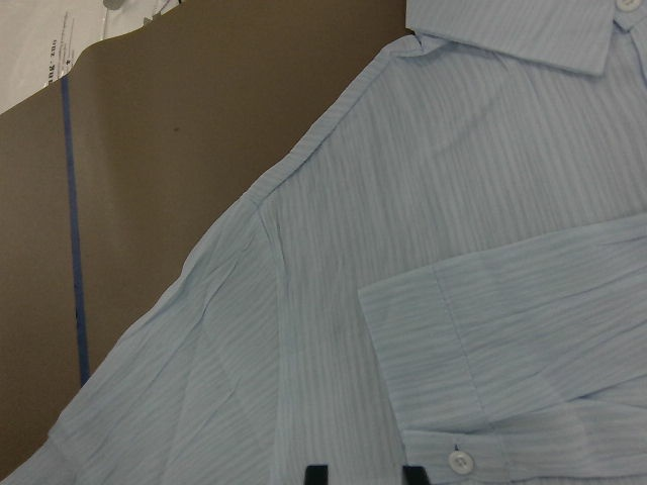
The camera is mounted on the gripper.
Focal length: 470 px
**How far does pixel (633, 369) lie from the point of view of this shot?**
Roughly 22.4 centimetres.

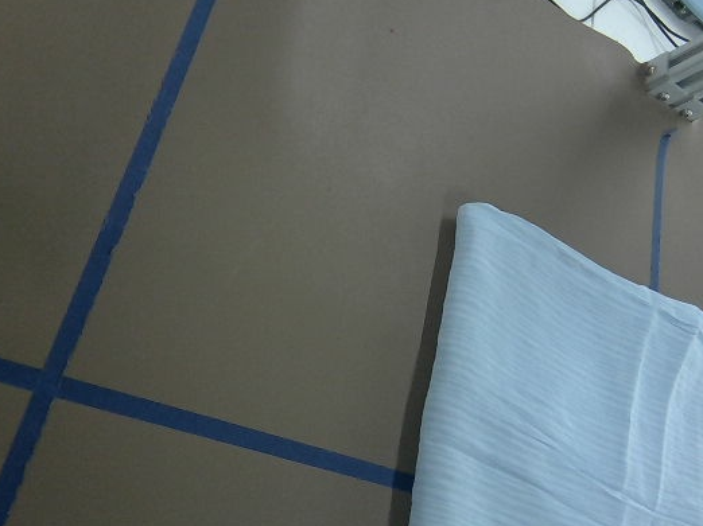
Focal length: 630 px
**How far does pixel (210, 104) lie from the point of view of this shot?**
Roughly 35.1 centimetres.

